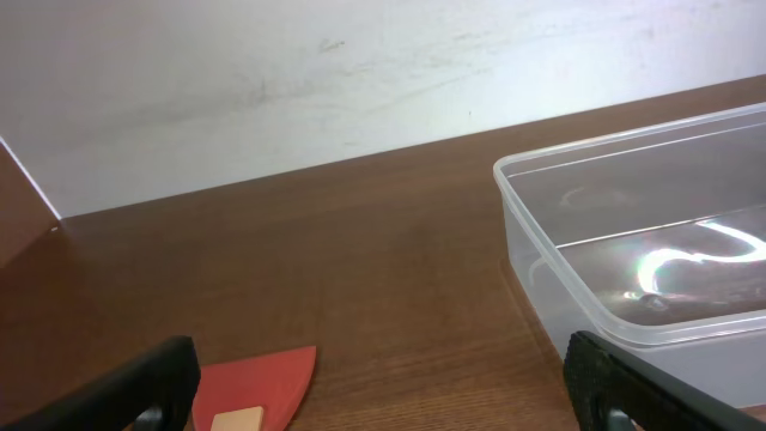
How far must the jaws travel forward to reach the level of the container at 634,205?
23.7 cm.

How far must the jaws travel forward to reach the level of the orange scraper at 251,389?
12.6 cm.

If the end effector should aim straight at the orange scraper at 251,389, what in-plane move is needed?
9.6 cm left and 16.4 cm down.

Left of the end effector or right of it, where's the container at 634,205?
Right.

